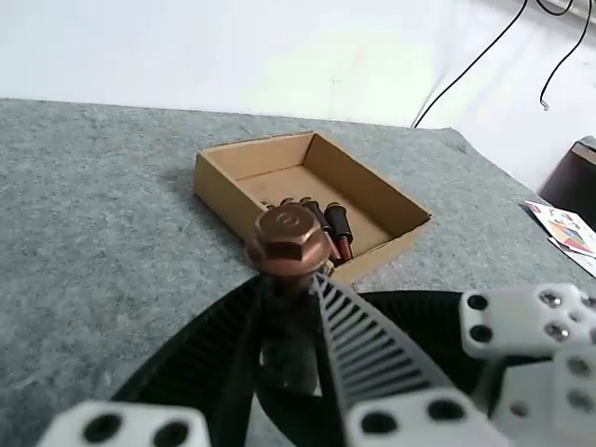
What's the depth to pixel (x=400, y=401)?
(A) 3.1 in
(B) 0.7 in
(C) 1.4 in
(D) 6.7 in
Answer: A
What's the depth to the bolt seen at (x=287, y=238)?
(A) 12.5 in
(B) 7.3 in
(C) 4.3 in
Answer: C
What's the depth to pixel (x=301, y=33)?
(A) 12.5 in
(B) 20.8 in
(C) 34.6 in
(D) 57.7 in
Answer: B
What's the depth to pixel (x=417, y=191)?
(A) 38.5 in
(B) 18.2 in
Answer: B
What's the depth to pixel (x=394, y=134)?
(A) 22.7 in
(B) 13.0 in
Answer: A
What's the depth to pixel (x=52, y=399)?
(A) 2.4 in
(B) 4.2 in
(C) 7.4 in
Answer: C
